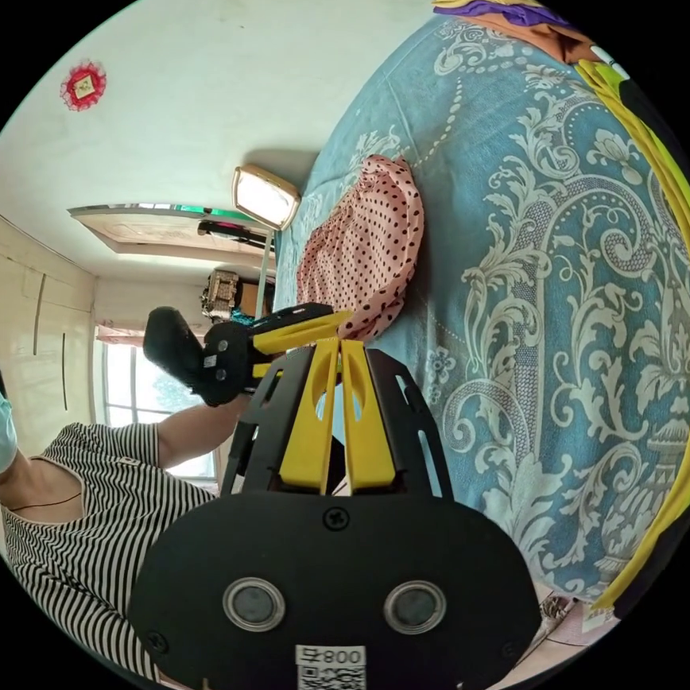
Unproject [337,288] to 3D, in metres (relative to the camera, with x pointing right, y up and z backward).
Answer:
(-0.017, 0.133, -0.519)

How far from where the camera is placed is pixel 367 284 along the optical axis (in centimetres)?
39.4

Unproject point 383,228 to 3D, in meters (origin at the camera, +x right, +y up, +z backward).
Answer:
(0.065, 0.192, -0.338)

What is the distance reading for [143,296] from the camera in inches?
110.05

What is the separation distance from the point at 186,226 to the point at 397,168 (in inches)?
80.63

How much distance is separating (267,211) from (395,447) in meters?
1.59

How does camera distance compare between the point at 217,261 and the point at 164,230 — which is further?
the point at 217,261

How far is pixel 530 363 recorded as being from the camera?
155 millimetres

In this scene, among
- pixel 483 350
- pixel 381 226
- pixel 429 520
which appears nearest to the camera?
pixel 429 520

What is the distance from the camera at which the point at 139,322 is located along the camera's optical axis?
278.7 centimetres

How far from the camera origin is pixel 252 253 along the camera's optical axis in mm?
2424

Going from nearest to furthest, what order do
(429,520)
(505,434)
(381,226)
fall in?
(429,520)
(505,434)
(381,226)

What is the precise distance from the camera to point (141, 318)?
9.215 ft

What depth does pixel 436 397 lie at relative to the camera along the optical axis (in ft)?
0.81

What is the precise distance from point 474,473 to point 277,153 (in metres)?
1.37

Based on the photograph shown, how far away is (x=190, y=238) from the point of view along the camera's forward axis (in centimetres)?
183.7

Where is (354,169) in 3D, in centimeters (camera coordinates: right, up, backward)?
(3.2, 49.0, -51.4)

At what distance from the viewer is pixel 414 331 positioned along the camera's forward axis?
29.7cm

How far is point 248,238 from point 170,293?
2684 mm

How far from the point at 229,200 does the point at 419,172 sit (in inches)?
60.05

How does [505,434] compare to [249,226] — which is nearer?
[505,434]

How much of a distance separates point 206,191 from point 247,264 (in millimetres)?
1465

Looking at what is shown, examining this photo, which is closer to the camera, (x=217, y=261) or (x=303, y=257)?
(x=303, y=257)
